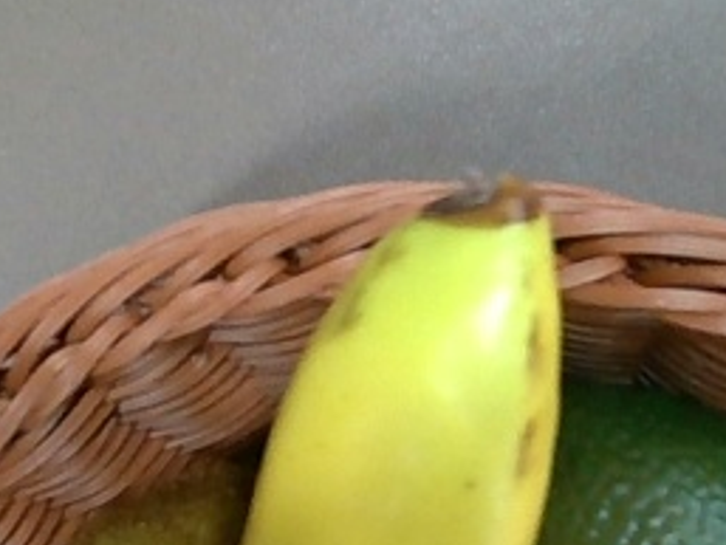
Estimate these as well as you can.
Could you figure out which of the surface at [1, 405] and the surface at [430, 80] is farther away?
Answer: The surface at [430, 80], I'd say.
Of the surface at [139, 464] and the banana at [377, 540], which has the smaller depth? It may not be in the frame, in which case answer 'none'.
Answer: The banana at [377, 540] is nearer.
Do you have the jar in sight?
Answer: Nope
